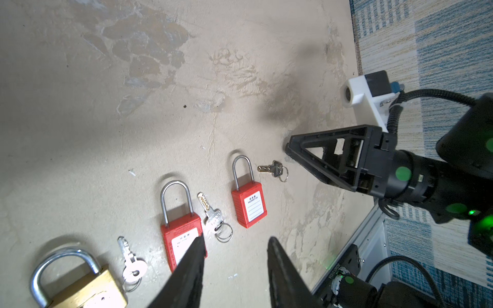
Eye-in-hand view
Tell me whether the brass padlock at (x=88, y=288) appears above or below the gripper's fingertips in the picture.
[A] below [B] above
[A] below

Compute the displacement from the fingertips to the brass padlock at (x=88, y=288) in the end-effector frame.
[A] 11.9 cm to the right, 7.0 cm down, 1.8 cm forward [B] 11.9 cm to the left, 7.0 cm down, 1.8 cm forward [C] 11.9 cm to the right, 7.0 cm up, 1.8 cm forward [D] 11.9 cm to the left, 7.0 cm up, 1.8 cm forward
[B] 11.9 cm to the left, 7.0 cm down, 1.8 cm forward

